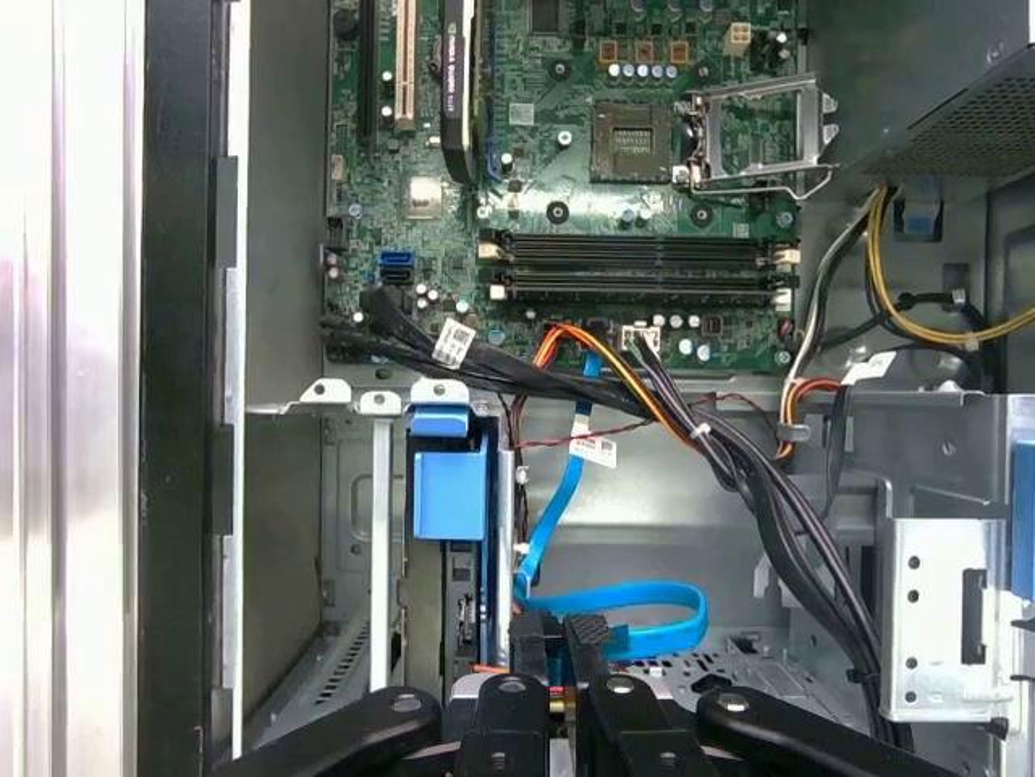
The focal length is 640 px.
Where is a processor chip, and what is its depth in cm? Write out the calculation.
Pixel: (631, 133)
Opposite edges: (592, 143), (671, 143)
Apparent span = 671 - 592 = 79 px
Physical span ≈ 4.1 cm
Depth = focal length × physical span / apparent span = 640 × 4.1 / 79 = 33.2 cm
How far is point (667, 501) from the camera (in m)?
0.352
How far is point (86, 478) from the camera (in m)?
0.352
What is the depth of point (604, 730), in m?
0.102
